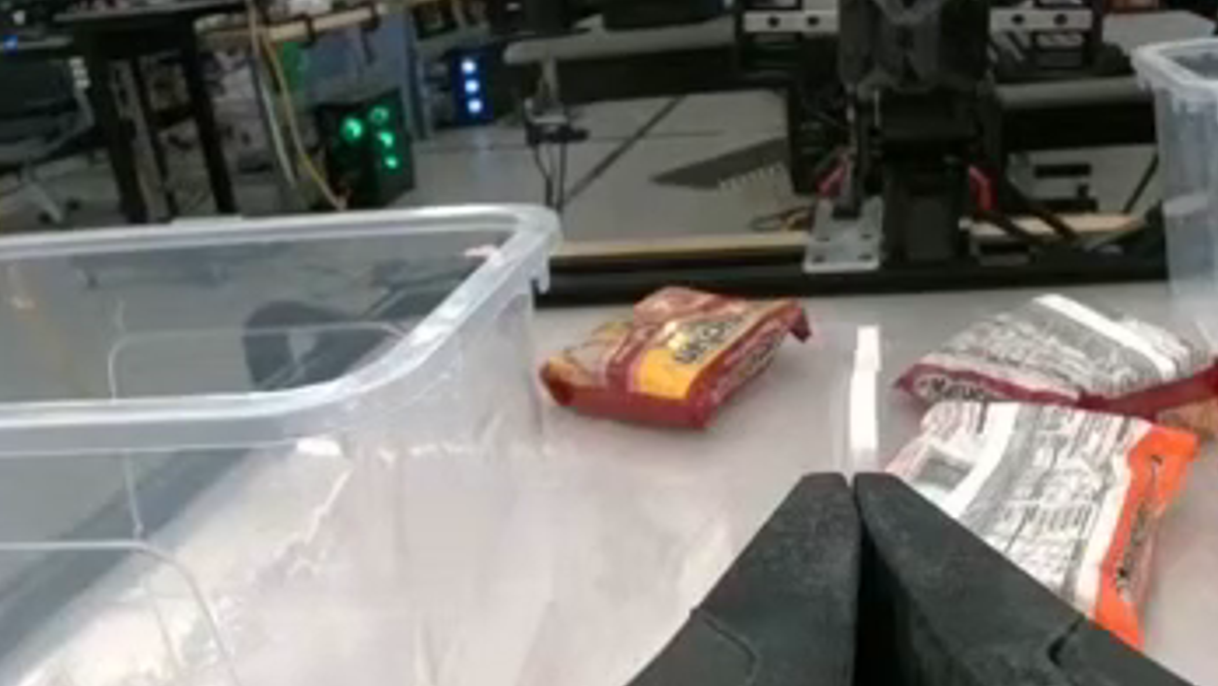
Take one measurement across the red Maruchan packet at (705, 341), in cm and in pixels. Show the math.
Real span ≈ 11.9 cm
Opposite edges: (592, 414), (769, 301)
Span in pixels = √((769 - 592)² + (414 - 301)²) = 210 px
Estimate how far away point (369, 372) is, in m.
0.267
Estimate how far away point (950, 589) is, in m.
0.080
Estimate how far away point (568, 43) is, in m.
1.155
